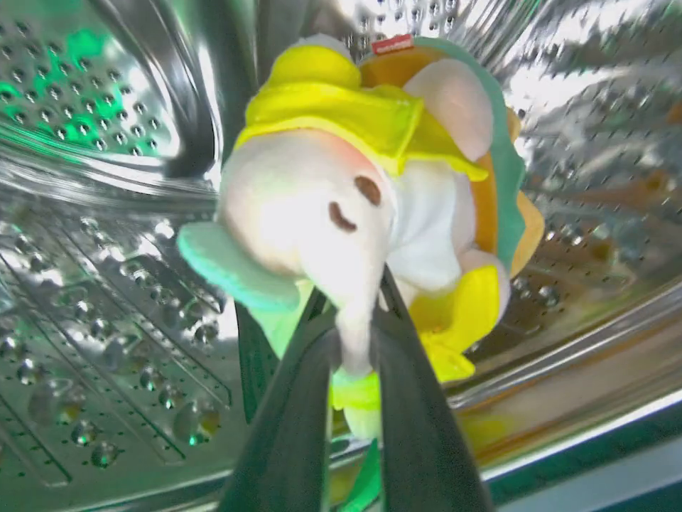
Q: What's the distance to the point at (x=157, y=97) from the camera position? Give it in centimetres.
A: The estimated depth of the point at (x=157, y=97) from the camera is 26.4 cm.
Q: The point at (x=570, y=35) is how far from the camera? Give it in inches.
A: Seen from the camera, the point at (x=570, y=35) lies at a depth of 9.1 in.
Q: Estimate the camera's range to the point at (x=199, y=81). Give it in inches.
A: In camera coordinates, the point at (x=199, y=81) has a depth of 10.4 in.
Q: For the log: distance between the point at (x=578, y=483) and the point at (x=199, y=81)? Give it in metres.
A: The 3D distance between the point at (x=578, y=483) and the point at (x=199, y=81) comes to 0.317 m.
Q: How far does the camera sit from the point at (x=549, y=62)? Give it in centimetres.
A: The estimated depth of the point at (x=549, y=62) from the camera is 24.1 cm.
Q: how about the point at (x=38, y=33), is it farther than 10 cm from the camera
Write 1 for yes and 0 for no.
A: 1
